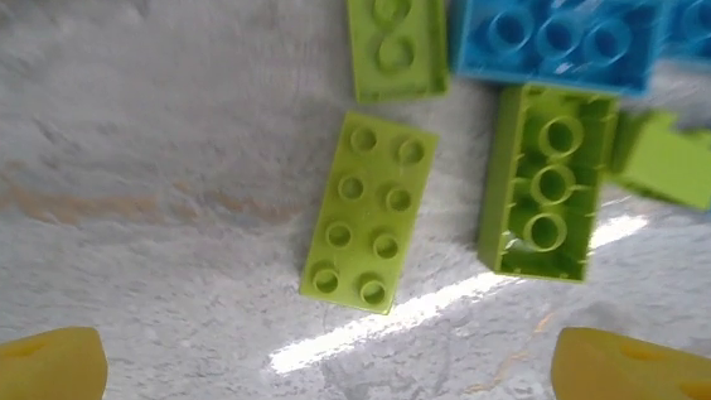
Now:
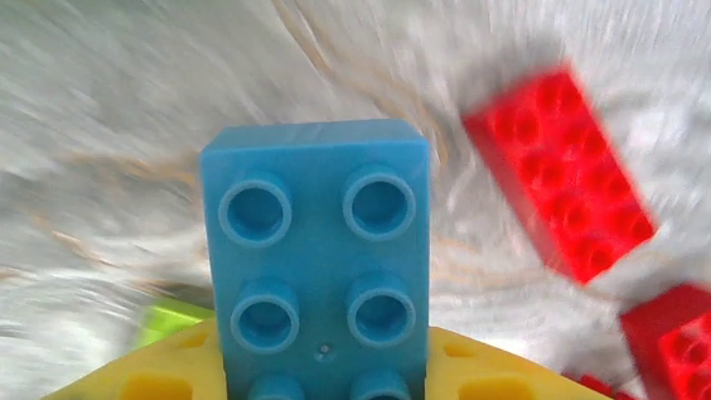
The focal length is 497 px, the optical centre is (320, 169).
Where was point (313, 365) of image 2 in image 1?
moved
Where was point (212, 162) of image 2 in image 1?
moved
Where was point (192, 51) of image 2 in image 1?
out of view
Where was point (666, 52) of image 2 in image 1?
out of view
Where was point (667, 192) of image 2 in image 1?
out of view
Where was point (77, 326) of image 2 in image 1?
out of view
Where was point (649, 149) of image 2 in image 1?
out of view
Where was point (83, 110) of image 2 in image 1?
out of view
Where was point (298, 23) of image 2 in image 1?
out of view
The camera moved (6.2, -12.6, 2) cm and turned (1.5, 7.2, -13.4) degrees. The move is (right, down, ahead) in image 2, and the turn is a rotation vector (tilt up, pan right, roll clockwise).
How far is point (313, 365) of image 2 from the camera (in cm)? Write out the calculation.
Match in image 1: it moved, so can't triangulate
Estimated depth: about 7.0 cm
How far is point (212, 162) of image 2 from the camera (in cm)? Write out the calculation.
Match in image 1: it moved, so can't triangulate
Estimated depth: about 6.5 cm
